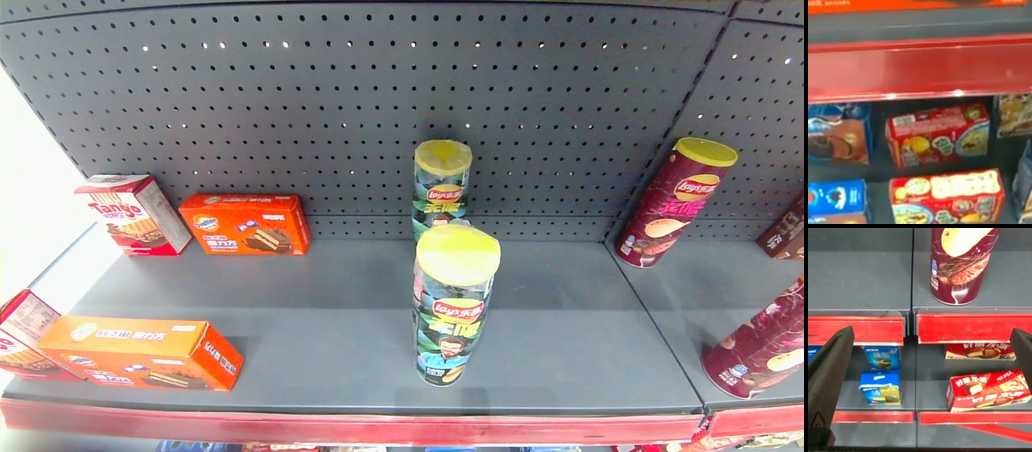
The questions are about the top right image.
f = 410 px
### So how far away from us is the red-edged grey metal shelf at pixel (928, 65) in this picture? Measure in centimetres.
26.8 centimetres

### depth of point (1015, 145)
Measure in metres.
0.671 metres

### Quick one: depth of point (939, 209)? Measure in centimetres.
57.9 centimetres

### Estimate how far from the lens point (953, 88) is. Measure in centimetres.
27.8 centimetres

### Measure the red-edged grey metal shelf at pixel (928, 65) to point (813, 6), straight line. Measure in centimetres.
8.6 centimetres

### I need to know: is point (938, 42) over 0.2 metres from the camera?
yes

